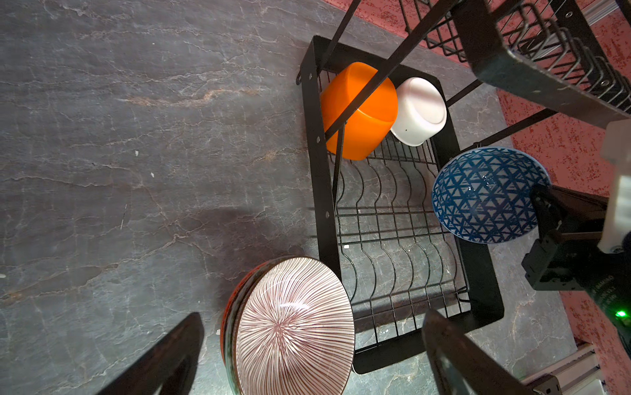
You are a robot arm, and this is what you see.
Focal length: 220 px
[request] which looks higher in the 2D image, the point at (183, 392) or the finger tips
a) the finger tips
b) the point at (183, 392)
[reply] a) the finger tips
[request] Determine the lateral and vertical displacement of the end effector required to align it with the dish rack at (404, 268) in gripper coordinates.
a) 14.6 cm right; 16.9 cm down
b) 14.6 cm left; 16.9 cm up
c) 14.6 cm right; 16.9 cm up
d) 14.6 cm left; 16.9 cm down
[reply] a) 14.6 cm right; 16.9 cm down
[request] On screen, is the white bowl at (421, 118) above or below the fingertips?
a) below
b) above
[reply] b) above
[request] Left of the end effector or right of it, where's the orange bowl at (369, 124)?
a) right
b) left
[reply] a) right
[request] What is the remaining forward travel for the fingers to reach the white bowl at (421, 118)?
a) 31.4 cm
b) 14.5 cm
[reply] a) 31.4 cm
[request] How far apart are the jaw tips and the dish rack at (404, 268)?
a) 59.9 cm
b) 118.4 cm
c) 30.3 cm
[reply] c) 30.3 cm
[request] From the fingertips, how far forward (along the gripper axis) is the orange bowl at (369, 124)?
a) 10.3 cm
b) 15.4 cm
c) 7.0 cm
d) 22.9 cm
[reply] d) 22.9 cm
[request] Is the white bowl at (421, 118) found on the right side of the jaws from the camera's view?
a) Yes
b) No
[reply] a) Yes
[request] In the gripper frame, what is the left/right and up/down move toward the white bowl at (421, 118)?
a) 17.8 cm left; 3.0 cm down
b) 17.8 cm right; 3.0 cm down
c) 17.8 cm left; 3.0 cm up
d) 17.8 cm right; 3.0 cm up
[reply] d) 17.8 cm right; 3.0 cm up
